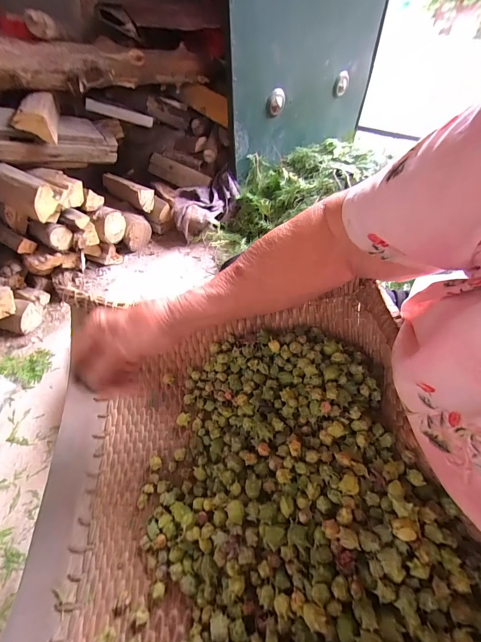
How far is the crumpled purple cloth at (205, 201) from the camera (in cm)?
114.1
